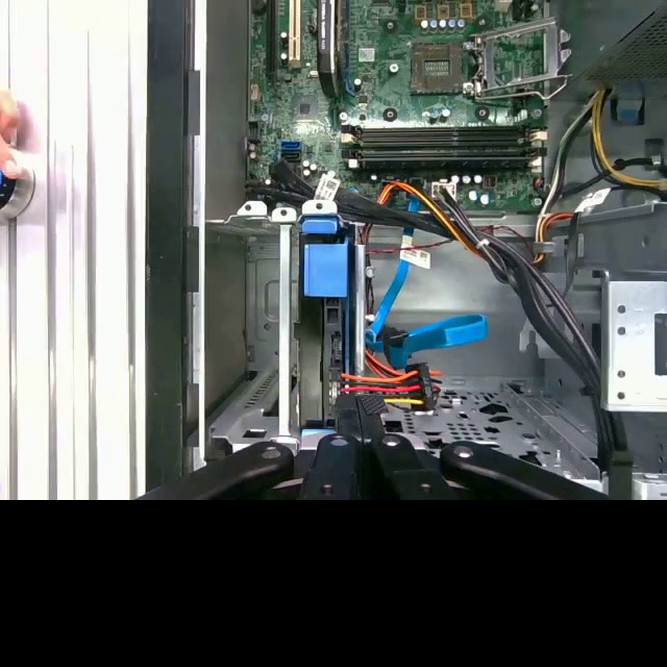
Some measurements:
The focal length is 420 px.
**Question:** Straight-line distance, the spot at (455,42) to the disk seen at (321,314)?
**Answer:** 26.3 cm

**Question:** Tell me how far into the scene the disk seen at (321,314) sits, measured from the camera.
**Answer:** 21.0 cm

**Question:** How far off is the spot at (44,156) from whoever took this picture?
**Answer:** 38.7 cm

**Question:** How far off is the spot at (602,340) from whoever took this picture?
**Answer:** 19.4 cm

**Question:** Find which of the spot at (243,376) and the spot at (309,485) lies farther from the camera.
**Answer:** The spot at (243,376)

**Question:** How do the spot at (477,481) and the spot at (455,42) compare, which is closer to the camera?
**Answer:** The spot at (477,481)

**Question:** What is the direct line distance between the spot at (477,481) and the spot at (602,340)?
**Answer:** 12.8 cm

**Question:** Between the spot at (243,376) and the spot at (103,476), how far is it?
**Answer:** 17.9 cm

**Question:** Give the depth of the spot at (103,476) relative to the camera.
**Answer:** 38.1 cm

